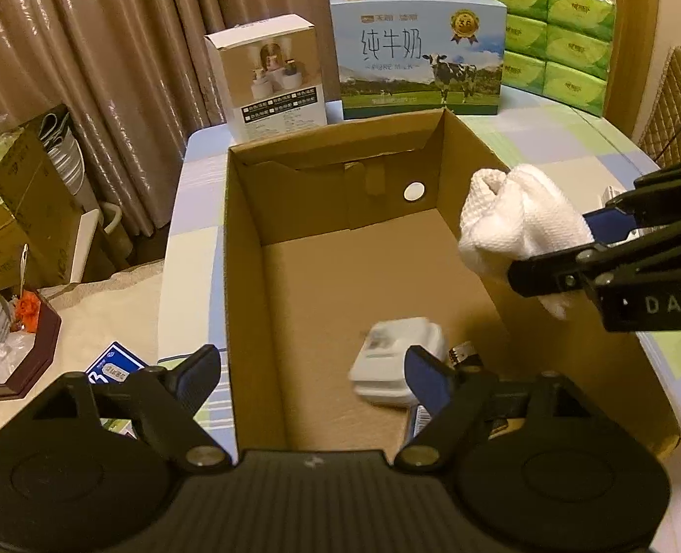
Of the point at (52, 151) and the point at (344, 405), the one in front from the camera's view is the point at (344, 405).
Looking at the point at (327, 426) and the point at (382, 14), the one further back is the point at (382, 14).
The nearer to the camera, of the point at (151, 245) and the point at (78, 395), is the point at (78, 395).
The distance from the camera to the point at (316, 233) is 401 millimeters.
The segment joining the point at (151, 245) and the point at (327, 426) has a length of 1537 millimeters.
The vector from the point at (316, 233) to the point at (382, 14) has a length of 343 millimeters.
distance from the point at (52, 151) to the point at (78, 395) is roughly 1315 millimeters
